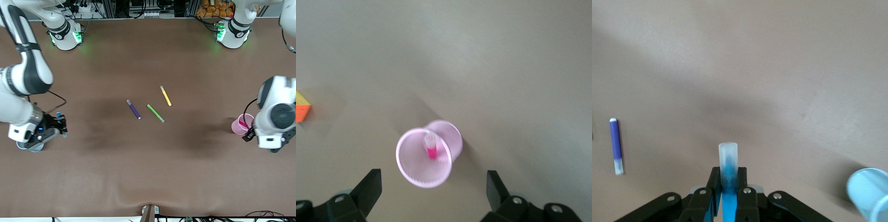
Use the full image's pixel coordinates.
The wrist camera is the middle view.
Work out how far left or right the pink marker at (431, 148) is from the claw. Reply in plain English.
Approximately 1.1 centimetres to the left.

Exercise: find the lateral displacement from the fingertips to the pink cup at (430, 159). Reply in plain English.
Close to 1.9 centimetres to the left.

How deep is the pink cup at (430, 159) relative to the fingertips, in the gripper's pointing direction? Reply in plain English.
Approximately 17.6 centimetres.

